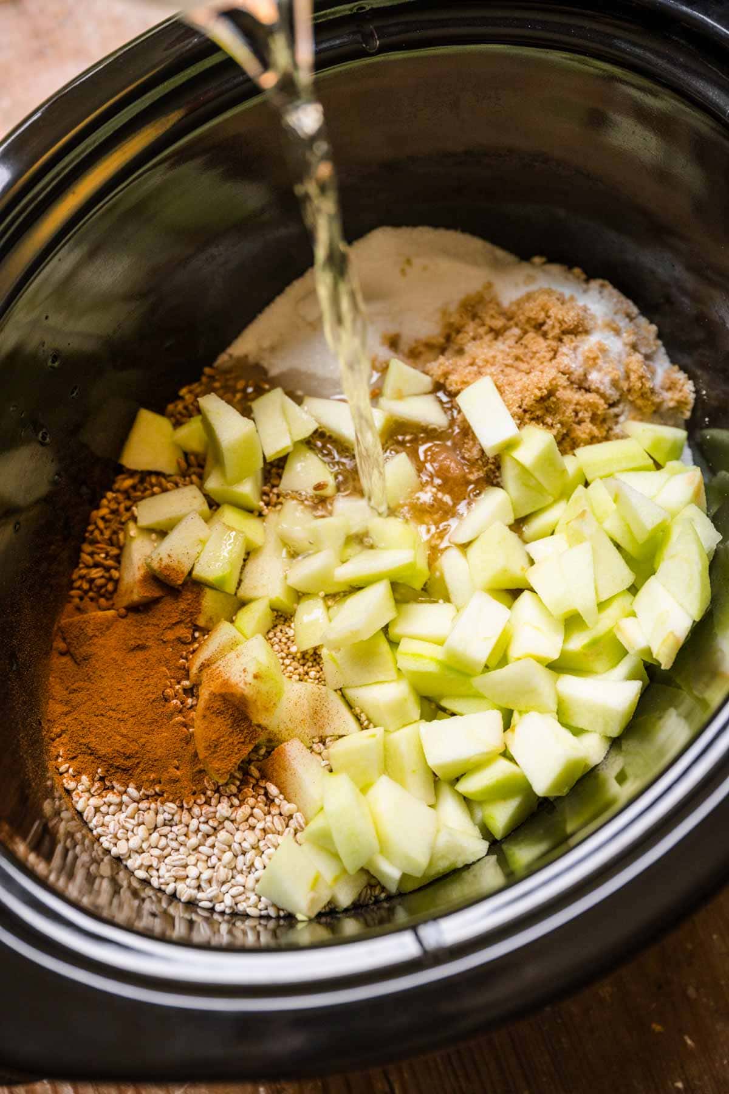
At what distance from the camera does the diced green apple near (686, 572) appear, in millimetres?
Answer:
It's about 374 millimeters away.
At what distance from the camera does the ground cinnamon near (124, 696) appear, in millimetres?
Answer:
It's roughly 399 millimeters from the lens.
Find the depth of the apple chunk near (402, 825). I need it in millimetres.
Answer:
370 millimeters.
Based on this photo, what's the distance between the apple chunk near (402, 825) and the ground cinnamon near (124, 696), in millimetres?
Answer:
It's about 98 millimeters.
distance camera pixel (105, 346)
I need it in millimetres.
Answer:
426 millimeters or so.
